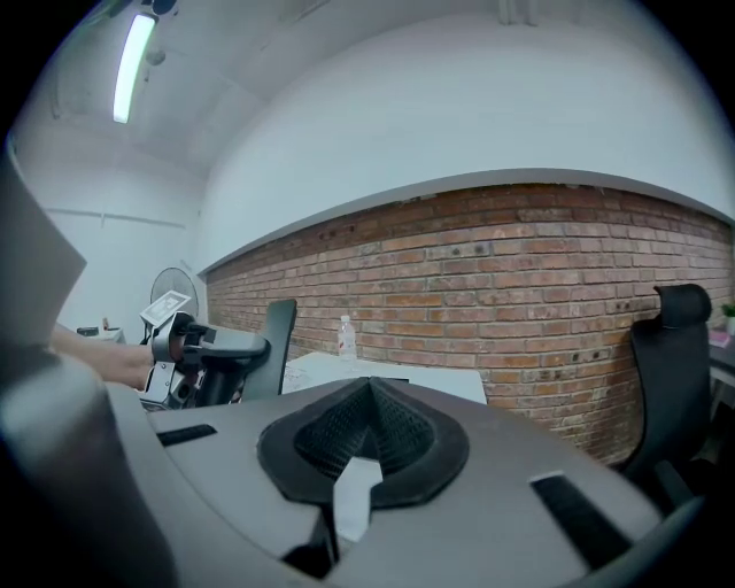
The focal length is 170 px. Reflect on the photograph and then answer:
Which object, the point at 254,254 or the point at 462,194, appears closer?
the point at 462,194

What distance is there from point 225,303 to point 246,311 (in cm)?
55.3

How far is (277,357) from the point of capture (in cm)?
18.3

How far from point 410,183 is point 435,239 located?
0.763 feet

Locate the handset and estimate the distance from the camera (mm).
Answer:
(276, 338), 203 mm

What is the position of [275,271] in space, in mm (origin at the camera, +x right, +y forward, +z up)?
(-639, 1105, 148)

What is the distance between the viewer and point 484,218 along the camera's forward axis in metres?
0.551

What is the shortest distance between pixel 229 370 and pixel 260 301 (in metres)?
1.238

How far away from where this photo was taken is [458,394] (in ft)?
1.461

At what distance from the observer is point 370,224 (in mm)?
767

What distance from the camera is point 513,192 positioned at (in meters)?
0.488

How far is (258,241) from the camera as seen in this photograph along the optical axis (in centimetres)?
103.4

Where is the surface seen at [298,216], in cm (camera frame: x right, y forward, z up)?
(-34.9, 78.9, 38.2)

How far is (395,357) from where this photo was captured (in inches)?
28.28

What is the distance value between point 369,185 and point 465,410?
721mm

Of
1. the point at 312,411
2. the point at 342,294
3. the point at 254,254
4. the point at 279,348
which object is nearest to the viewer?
the point at 312,411

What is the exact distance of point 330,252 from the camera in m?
0.876

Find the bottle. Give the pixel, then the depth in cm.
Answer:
(347,335), 64.2 cm

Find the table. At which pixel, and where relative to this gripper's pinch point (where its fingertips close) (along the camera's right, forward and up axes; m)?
[436,377], offset (0.258, 0.468, -0.255)

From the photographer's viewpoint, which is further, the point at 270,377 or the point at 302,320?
the point at 302,320
